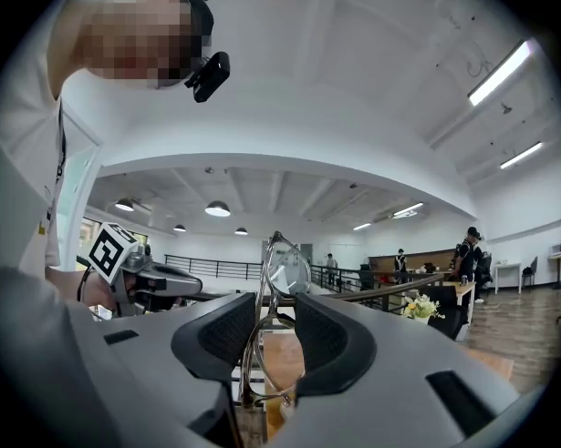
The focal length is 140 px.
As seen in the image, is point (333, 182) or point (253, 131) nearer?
point (253, 131)

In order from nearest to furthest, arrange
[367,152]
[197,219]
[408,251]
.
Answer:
[367,152]
[408,251]
[197,219]

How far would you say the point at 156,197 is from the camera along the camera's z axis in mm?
4053

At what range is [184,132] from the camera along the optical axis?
3.643 ft

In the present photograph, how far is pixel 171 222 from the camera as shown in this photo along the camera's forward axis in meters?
5.99

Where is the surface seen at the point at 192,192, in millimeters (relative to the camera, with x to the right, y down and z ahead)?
(-3062, -1103, 4293)

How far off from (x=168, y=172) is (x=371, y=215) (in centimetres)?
803.1

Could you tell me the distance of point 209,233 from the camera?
6417mm

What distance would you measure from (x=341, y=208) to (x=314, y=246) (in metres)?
2.65

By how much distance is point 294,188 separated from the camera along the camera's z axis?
456.0 centimetres

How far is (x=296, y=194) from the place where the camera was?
492.2 cm

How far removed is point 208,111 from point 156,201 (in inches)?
197.30

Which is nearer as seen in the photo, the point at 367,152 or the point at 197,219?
the point at 367,152

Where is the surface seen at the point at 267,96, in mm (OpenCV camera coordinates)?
(-157, -1565, 1334)

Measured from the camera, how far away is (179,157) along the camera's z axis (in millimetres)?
1077

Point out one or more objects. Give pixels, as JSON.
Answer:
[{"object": "glasses", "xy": [289, 267]}]

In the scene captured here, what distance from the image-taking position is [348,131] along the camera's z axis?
1384 millimetres

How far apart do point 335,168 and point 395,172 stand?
889 millimetres
